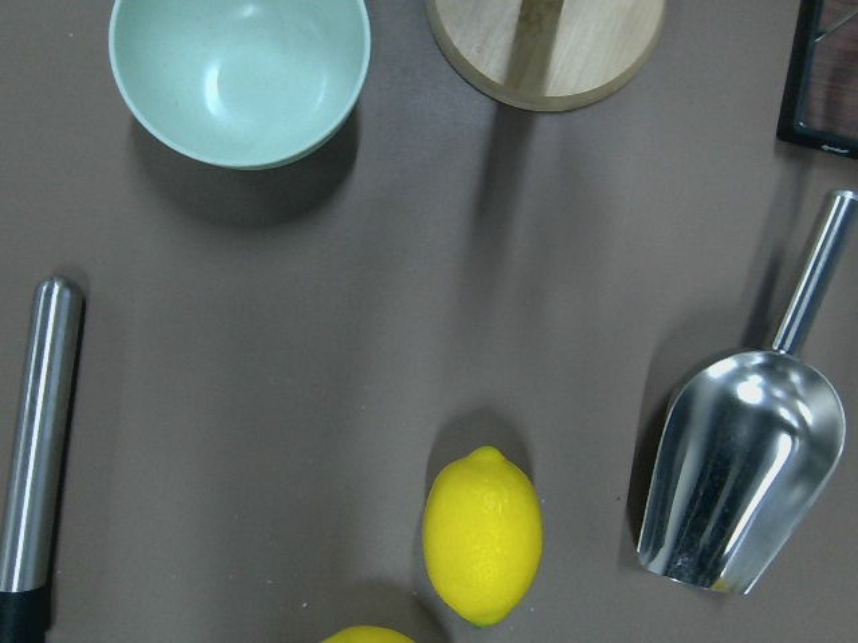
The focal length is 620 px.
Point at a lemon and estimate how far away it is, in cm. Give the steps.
Location: (480, 516)
Opposite edges: (422, 536), (540, 536)
Apparent size = 540 - 422 = 118 px
Actual size ~ 6.1 cm
Depth = focal length * actual size / apparent size = 620 * 6.1 / 118 = 32.1 cm
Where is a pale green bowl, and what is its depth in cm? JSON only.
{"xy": [243, 83], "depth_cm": 37.2}
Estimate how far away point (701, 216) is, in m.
0.385
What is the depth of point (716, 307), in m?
0.383
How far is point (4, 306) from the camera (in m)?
0.363
